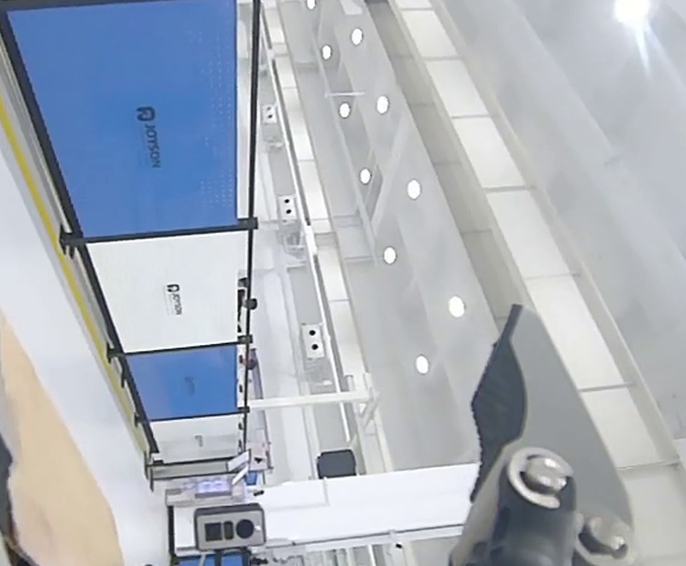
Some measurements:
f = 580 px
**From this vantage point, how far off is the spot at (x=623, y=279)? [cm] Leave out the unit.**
629.3

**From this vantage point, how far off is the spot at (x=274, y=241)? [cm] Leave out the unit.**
787.0

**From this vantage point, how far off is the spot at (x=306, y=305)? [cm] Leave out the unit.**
791.7

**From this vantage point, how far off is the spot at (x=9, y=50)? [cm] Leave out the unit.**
218.2

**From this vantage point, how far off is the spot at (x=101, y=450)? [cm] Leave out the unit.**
375.5

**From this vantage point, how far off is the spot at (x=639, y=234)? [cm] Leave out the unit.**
602.0

